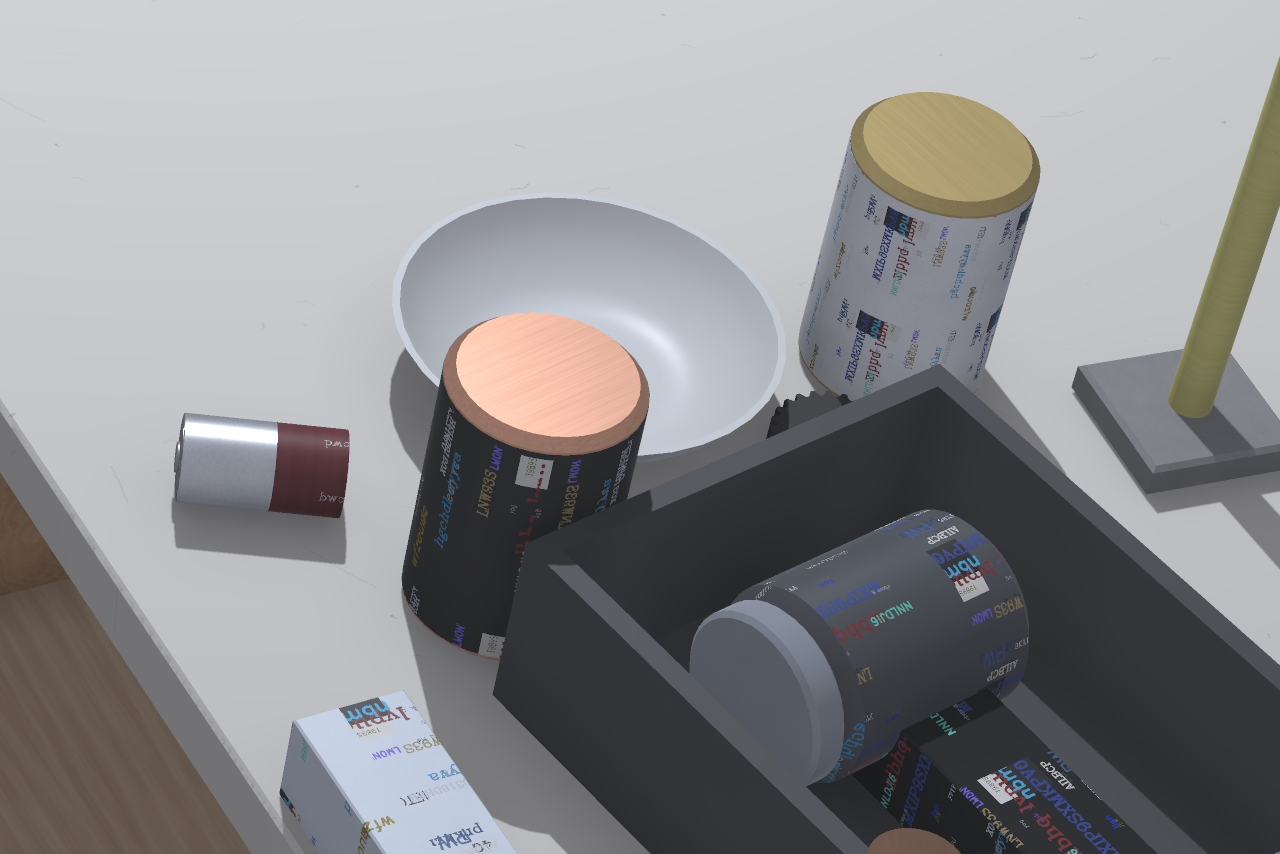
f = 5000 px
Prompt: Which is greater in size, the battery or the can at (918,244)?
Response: The can.

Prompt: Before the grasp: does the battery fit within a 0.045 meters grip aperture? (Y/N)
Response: Y.

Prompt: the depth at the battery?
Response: 1.8 meters.

